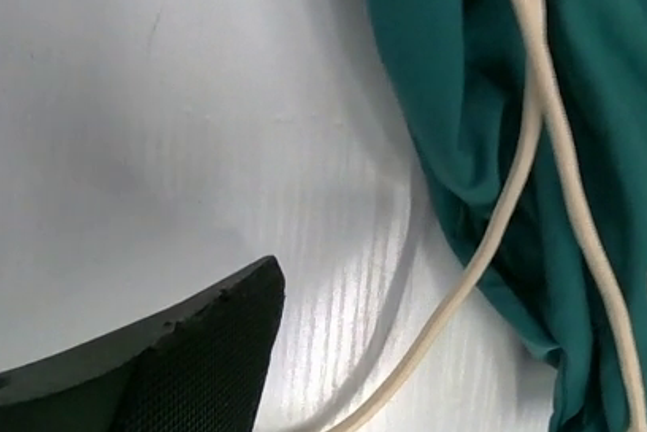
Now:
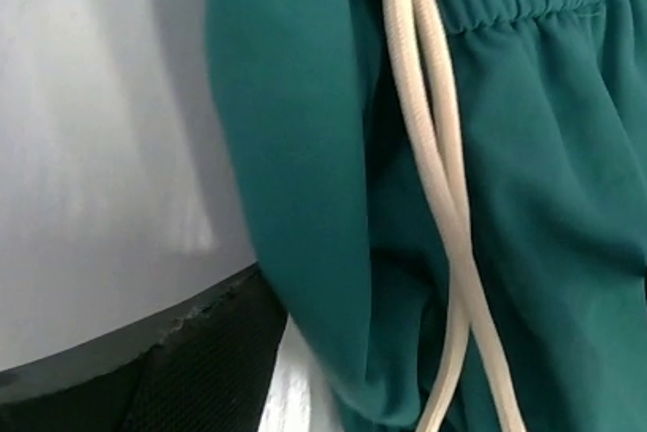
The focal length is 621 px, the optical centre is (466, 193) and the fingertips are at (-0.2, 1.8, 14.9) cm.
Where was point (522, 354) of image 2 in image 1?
[587, 146]
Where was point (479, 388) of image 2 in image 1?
[549, 174]
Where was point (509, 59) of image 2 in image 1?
out of view
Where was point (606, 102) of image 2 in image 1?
out of view
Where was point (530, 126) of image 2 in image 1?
out of view
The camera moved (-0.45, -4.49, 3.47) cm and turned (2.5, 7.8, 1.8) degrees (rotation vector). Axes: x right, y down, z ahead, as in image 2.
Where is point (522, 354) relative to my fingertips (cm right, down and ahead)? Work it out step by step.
Match in image 1: (587, 146)
Lens distortion: small
Corrected for the turn = (587, 146) rotated by (-2.5, -7.8, -1.8) degrees = (500, 171)
Parallax in y = 171 - 354 = -183 px
Pixels from centre = 171 - 193 = -22 px
Depth = (focal length × move down - pixels from centre × move ahead) / parallax = (621 × (-4.49) - (-22) × 3.47) / (-183) = (-2788.29 - (-76.34)) / (-183) = -2711.95 / (-183) = 14.8 cm
Right of the camera = (x - centre x) × depth / focal length = (522 - 466) × 14.8 / 621 = 1.3 cm
Down from the camera = (y - centre y) × depth / focal length = (354 - 193) × 14.8 / 621 = 3.8 cm
From the fingertips = (right, down, depth) - fingertips = (1.3, 3.8, 14.8) - (-0.2, 1.8, 14.9) = (1.5, 2.0, -0.1) cm
Between the fingers? maybe
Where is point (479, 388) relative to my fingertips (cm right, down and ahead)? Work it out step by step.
Match in image 1: (549, 174)
Lens distortion: small
Corrected for the turn = (549, 174) rotated by (-2.5, -7.8, -1.8) degrees = (464, 200)
Parallax in y = 200 - 388 = -188 px
Pixels from centre = 200 - 193 = 7 px
Depth = (focal length × move down - pixels from centre × move ahead) / parallax = (621 × (-4.49) - 7 × 3.47) / (-188) = (-2788.29 - 24.29) / (-188) = -2812.58 / (-188) = 15.0 cm
Right of the camera = (x - centre x) × depth / focal length = (479 - 466) × 15.0 / 621 = 0.3 cm
Down from the camera = (y - centre y) × depth / focal length = (388 - 193) × 15.0 / 621 = 4.7 cm
From the fingertips = (right, down, depth) - fingertips = (0.3, 4.7, 15.0) - (-0.2, 1.8, 14.9) = (0.5, 2.9, 0.1) cm
Between the fingers? no
